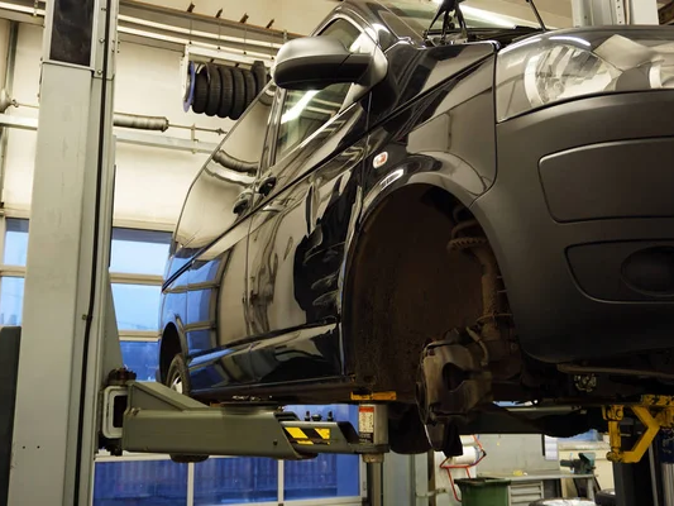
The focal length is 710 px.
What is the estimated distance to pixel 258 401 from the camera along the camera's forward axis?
269 cm

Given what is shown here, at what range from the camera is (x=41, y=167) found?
2077 millimetres

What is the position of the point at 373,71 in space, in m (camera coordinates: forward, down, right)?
(1.85, -0.47, 0.09)

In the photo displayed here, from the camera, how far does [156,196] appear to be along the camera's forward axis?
6463 mm

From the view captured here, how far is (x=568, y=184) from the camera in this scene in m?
1.25

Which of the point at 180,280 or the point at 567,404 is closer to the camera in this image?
the point at 567,404

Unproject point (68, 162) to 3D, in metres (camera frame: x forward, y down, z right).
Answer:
(2.10, -0.27, -0.79)

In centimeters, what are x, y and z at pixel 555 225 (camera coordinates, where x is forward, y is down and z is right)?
(127, -5, 39)

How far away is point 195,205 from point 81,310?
1542 millimetres

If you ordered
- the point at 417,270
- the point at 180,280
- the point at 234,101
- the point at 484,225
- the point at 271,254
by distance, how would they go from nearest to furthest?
the point at 484,225, the point at 417,270, the point at 271,254, the point at 180,280, the point at 234,101

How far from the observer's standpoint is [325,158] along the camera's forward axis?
6.90 feet

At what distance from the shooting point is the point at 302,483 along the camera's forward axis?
6.50 meters

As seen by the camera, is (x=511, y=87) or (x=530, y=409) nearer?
(x=511, y=87)

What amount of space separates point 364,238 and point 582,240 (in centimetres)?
65

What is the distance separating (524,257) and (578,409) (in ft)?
4.42

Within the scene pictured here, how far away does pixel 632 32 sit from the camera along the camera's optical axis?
134 centimetres

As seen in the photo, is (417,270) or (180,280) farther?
(180,280)

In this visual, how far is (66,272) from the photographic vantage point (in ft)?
6.76

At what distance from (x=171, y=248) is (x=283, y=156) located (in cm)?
157

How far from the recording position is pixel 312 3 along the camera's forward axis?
6999mm

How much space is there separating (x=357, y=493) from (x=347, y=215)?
17.4 feet

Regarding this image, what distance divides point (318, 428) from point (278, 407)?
55 centimetres

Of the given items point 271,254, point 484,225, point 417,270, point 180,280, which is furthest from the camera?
point 180,280
